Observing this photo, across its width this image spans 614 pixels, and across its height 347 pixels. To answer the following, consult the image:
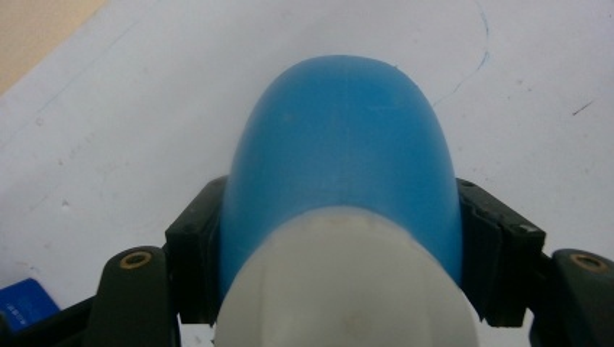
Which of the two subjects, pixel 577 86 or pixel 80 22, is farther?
pixel 80 22

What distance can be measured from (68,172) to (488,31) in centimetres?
32.0

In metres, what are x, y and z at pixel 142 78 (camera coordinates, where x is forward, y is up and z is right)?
(0.228, 0.069, -0.120)

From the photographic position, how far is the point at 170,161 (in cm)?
23.1

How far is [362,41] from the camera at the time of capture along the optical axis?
0.709 feet

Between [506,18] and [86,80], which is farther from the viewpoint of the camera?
[86,80]

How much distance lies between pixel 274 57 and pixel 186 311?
18.5 centimetres

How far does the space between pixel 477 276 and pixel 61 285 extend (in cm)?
29.4

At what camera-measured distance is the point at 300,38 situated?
21.9cm

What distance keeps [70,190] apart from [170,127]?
0.306ft

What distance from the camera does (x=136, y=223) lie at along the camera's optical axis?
9.29 inches

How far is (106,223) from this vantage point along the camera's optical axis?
0.238 m

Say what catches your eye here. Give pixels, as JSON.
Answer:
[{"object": "bottle", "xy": [341, 161]}]

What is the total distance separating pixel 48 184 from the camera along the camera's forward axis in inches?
9.40

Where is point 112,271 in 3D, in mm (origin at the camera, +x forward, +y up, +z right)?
(65, -20, -41)

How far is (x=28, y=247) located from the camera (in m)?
0.244

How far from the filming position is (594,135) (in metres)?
0.212
